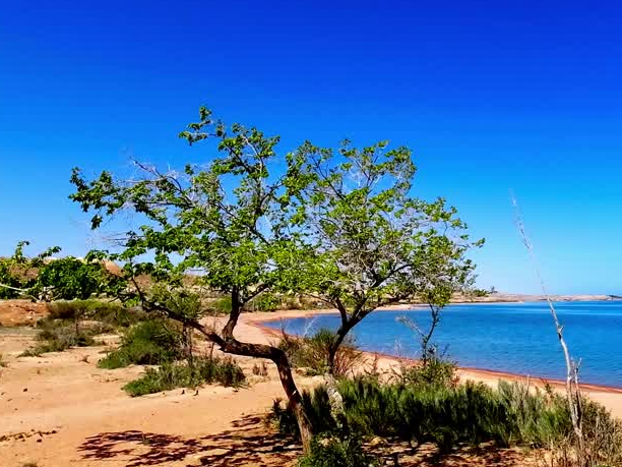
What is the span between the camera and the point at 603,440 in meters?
8.74

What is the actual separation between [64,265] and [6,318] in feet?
126

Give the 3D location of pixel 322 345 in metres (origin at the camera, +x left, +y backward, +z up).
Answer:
(-0.61, -20.35, -3.80)

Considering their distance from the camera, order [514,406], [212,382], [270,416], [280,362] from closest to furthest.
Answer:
[280,362] < [514,406] < [270,416] < [212,382]

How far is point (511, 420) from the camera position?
10.3 metres

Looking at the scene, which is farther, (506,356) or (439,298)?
(506,356)

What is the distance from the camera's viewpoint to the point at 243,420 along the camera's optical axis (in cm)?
1285

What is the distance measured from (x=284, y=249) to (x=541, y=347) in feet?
112

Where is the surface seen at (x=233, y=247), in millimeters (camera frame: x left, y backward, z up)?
(897, -7629, -159)

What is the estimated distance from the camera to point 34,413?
14.3m

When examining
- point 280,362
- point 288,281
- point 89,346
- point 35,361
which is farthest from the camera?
point 89,346

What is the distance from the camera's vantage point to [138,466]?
381 inches

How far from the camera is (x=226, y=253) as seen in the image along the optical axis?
7.54m

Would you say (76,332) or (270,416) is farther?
(76,332)

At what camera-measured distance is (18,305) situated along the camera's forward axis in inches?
1888

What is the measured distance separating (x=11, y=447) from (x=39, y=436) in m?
0.68

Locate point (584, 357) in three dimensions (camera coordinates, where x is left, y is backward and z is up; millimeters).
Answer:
(-15648, -30757, -7146)

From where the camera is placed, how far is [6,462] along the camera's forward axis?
10.2m

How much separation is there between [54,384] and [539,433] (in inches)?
554

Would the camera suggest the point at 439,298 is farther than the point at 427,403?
No

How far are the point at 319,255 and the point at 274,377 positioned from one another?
39.1 ft

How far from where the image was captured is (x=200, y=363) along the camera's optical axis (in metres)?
18.5

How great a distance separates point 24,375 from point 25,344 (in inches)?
383
